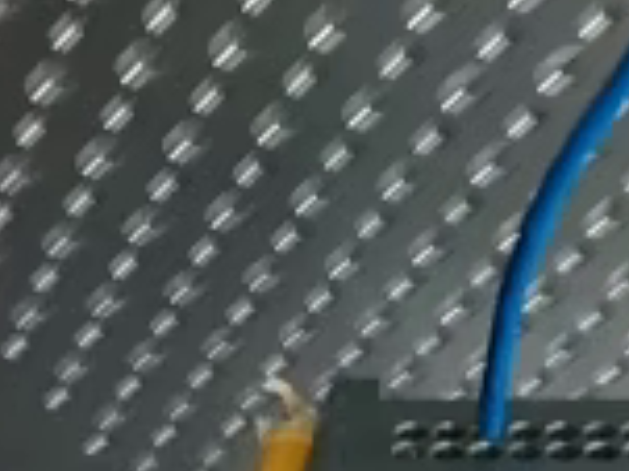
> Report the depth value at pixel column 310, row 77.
10 inches
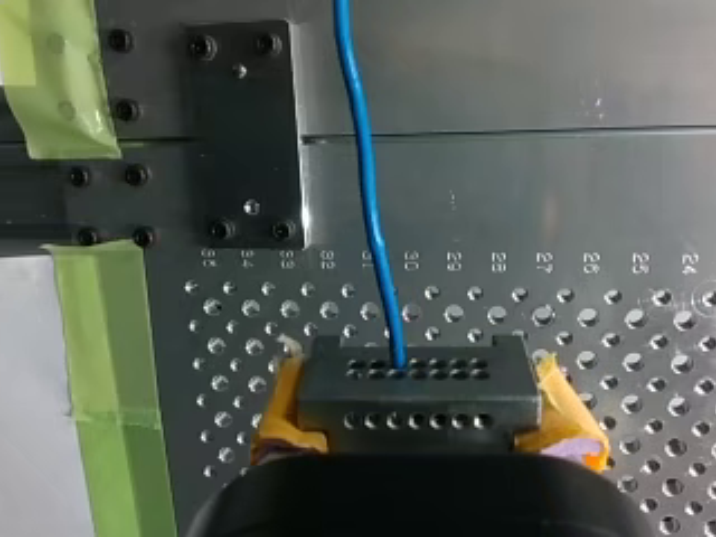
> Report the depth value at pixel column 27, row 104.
13 inches
